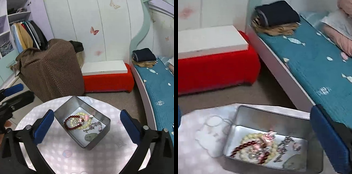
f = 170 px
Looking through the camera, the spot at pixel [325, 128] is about 97 mm away.
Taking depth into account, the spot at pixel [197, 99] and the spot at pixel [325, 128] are 1210 mm apart.
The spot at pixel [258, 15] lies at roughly 1156 mm from the camera.
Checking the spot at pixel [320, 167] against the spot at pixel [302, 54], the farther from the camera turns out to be the spot at pixel [302, 54].
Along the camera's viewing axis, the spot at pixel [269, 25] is 1111 mm out.
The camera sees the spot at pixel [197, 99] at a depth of 1182 mm.
